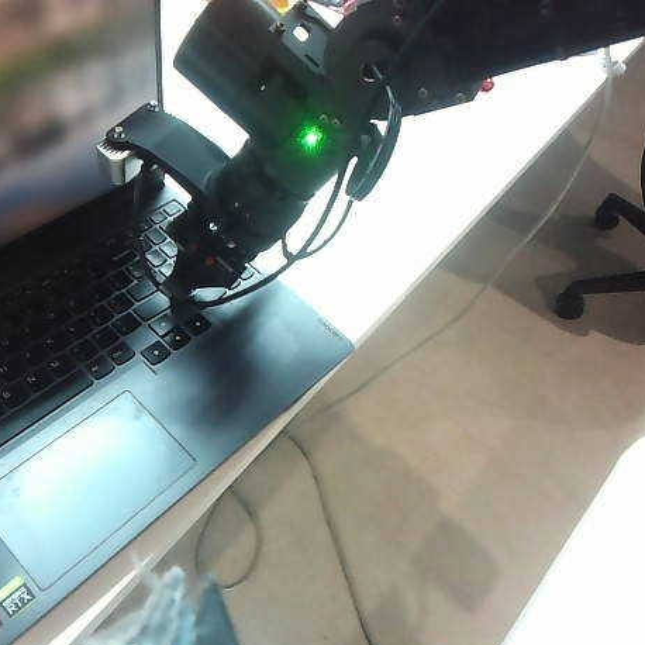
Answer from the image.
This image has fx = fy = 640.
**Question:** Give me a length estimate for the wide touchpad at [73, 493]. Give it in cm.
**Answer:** That's around 11.9 centimeters.

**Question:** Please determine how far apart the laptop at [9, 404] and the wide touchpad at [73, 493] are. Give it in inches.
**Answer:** The distance is about 3.2 inches.

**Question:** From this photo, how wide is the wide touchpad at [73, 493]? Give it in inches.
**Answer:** Something like 2.9 inches.

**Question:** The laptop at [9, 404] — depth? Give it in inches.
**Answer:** It's roughly 17.3 inches from the lens.

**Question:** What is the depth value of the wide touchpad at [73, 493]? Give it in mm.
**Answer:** Estimated at 411 millimeters.

